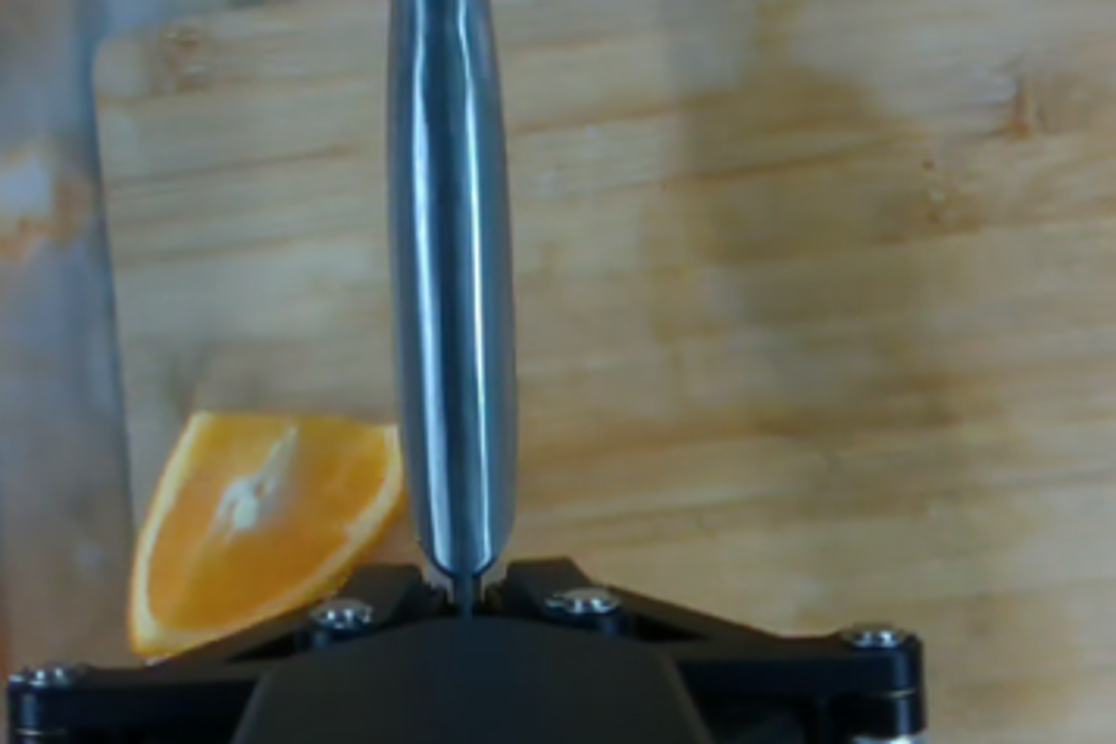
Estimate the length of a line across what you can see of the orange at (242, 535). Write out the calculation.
Actual size ≈ 5.1 cm
Endpoints: (142, 531), (373, 542)
Apparent size = √((373 - 142)² + (542 - 531)²) = 231 px
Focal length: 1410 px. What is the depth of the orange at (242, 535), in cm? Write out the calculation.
Distance = focal length · actual size / apparent size = 1410 · 5.1 / 231 = 31.1 cm
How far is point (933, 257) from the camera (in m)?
0.330
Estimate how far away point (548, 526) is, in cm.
32.6
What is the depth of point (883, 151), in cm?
33.4
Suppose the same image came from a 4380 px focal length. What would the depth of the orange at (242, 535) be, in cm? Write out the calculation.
Distance = focal length · actual size / apparent size = 4380 · 5.1 / 231 = 96.7 cm
